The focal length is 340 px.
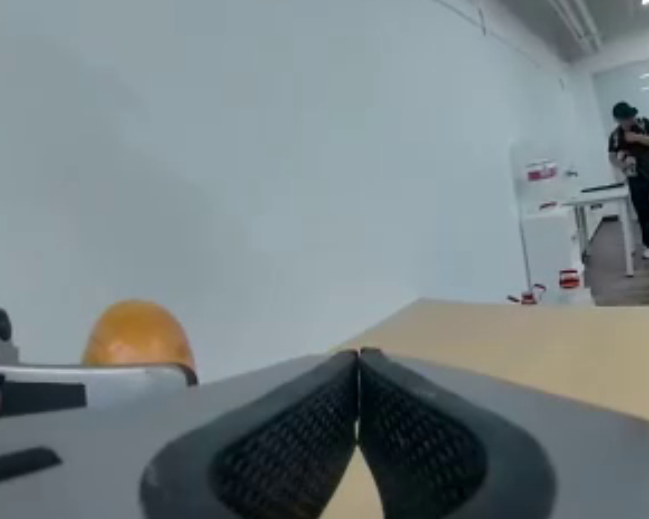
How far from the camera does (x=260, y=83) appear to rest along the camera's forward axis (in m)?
0.78

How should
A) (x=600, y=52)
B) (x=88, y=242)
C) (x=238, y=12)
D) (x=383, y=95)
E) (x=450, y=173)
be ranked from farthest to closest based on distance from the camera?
(x=600, y=52)
(x=450, y=173)
(x=383, y=95)
(x=238, y=12)
(x=88, y=242)

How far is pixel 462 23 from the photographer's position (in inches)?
58.39

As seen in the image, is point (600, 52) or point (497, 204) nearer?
point (497, 204)

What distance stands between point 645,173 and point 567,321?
9.102 ft

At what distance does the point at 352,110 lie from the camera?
978 mm

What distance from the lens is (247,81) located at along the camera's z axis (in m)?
0.76

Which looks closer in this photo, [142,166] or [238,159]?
[142,166]

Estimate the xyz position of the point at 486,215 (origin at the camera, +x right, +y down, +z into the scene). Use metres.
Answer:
(0.794, -0.193, 1.534)

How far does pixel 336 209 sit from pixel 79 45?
0.73m

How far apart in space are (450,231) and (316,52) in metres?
0.86

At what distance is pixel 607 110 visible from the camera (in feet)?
10.96

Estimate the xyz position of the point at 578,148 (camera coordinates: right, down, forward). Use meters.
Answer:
(3.067, -1.220, 3.249)

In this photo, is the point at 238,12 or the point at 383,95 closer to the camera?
the point at 238,12

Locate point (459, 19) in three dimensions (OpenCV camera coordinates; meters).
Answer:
(0.743, -1.318, 1.467)

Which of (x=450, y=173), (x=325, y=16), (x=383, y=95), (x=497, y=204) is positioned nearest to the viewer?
(x=325, y=16)

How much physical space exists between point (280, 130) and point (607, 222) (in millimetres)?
5190

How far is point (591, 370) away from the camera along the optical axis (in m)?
0.53

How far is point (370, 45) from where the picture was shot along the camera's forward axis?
1.03 meters

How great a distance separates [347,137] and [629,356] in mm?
902

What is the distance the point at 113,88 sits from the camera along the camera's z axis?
574 millimetres

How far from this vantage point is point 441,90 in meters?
1.31

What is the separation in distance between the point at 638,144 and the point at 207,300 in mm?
3500
